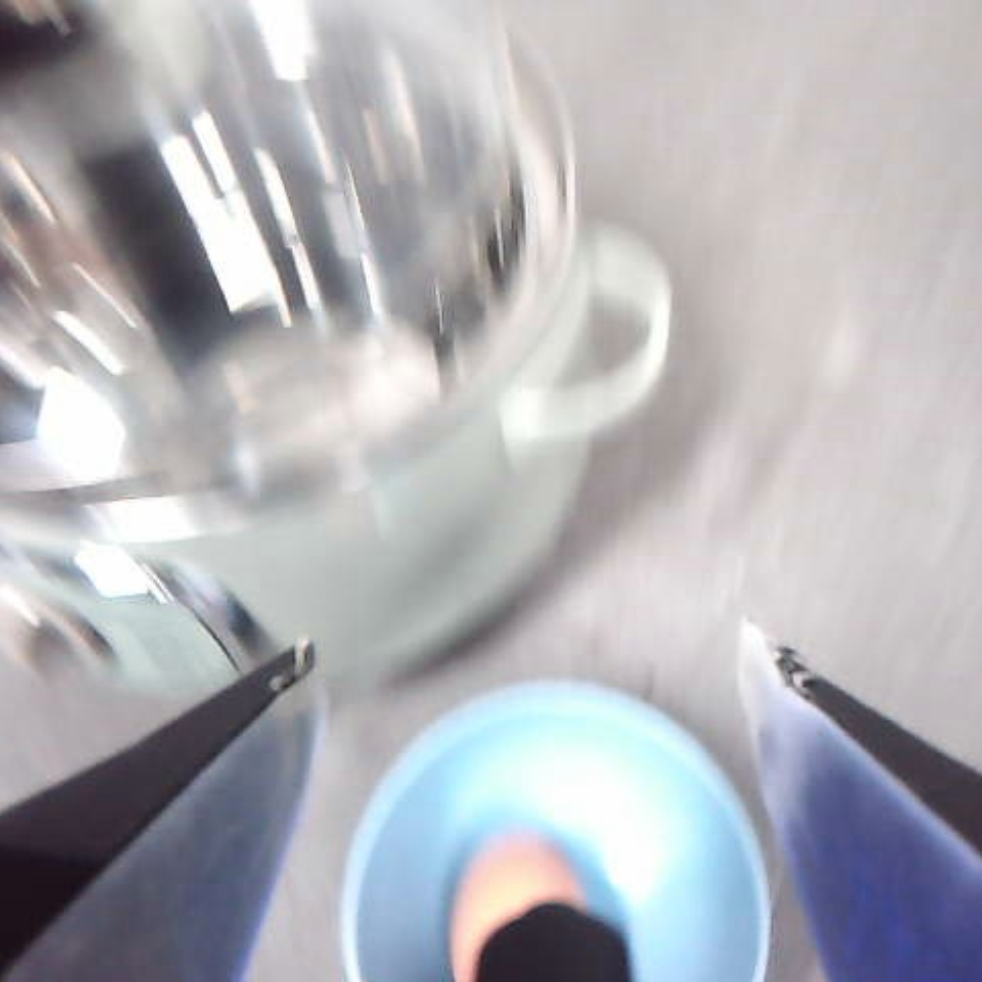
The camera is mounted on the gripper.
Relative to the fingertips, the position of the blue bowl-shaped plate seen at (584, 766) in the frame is lower.
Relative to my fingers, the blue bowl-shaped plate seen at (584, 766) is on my right.
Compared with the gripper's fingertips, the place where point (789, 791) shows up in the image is lower.
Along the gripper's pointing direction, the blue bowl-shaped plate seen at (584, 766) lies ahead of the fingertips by 5.4 inches.
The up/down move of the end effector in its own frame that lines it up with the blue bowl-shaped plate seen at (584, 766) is 4.9 inches down.
